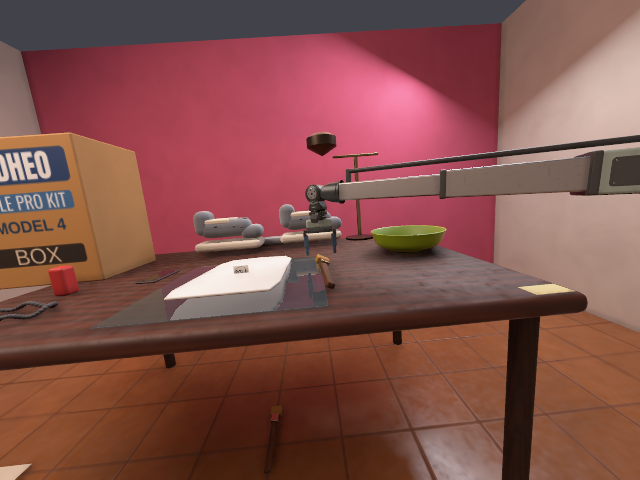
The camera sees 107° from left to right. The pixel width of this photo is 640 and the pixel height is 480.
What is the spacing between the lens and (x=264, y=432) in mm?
1064

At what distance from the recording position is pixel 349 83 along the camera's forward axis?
237.3 cm

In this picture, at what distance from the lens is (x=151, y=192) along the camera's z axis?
96.29 inches

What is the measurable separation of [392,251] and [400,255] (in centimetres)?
8.5

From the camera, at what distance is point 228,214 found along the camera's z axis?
251.5 centimetres

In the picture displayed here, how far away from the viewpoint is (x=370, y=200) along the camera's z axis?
8.398 ft

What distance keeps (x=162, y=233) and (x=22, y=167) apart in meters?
1.719

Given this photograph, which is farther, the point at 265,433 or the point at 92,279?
the point at 265,433

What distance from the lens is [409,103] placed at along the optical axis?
2427 mm

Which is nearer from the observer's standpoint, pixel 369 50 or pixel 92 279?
pixel 92 279

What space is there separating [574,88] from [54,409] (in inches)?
156.17

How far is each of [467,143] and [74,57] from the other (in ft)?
12.933

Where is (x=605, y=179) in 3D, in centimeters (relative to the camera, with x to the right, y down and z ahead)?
(61.6, -13.0, 51.2)

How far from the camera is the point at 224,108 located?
7.730ft

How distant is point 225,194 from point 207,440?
203.7 centimetres

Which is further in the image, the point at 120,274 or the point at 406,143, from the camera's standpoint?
the point at 406,143

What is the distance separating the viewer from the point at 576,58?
1.749 metres

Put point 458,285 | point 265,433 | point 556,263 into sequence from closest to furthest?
point 458,285
point 265,433
point 556,263

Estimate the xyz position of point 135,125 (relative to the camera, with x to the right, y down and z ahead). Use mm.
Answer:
(-1822, -1130, 2343)

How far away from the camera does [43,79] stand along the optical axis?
2247 millimetres

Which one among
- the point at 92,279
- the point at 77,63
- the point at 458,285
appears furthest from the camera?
the point at 77,63

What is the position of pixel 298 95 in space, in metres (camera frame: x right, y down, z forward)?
(-0.215, -1.442, 2.368)

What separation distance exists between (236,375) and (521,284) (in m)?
1.501
